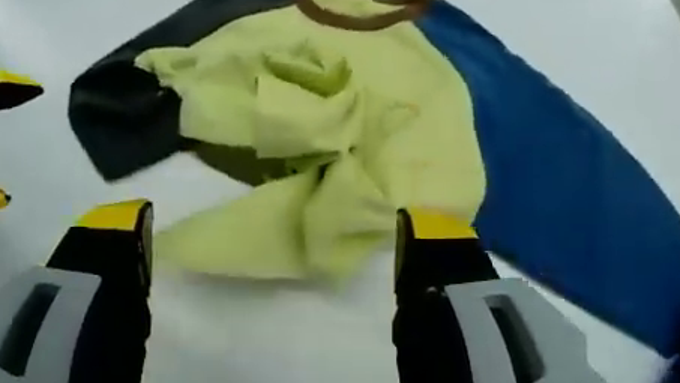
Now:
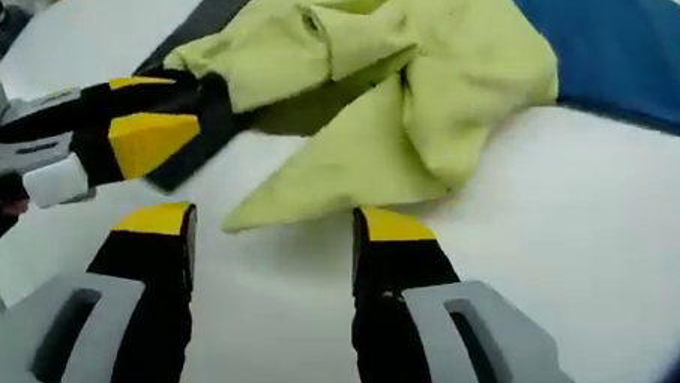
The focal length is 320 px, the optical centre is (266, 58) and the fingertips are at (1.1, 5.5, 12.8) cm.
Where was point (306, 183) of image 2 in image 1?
[207, 234]
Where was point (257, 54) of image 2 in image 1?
[212, 88]
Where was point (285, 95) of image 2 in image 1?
[222, 141]
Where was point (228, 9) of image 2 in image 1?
[211, 21]
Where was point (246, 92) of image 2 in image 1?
[193, 121]
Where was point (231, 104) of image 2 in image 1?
[179, 125]
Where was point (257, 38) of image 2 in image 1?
[218, 71]
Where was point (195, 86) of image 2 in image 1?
[157, 91]
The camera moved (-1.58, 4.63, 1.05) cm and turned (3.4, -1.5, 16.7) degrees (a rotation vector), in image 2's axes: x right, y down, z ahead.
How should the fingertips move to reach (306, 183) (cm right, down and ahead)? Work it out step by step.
Match in image 1: (207, 234)
Lens distortion: too large to triangulate
Estimated depth ~ 12.0 cm
Right of the camera ~ 1.6 cm
Down from the camera ~ 4.9 cm
Offset = (right, down, depth) - fingertips = (1.6, 4.9, 12.0) - (1.1, 5.5, 12.8) = (0.5, -0.6, -0.8) cm
If I closed now, would that point be between the fingertips? yes
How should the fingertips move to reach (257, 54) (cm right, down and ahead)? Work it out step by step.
Match in image 1: (212, 88)
Lens distortion: small
Without the rotation = (212, 88) rotated by (-3.4, 1.5, -16.7) degrees = (234, 120)
Shift in y = 120 - 54 = 66 px
Pixels from centre = 120 - 58 = 62 px
Depth = (focal length * move down - pixels from centre * move ahead) / shift = (320 * 4.63 - 62 * 1.05) / 66 = (1481.6 - 65.1) / 66 = 1416.5 / 66 = 21.5 cm
Right of the camera = (x - centre x) * depth / focal length = (257 - 266) * 21.5 / 320 = -0.6 cm
Down from the camera = (y - centre y) * depth / focal length = (54 - 58) * 21.5 / 320 = -0.3 cm
Offset = (right, down, depth) - fingertips = (-0.6, -0.3, 21.5) - (1.1, 5.5, 12.8) = (-1.7, -5.8, 8.7) cm
If I closed now, would that point be between the fingertips? no
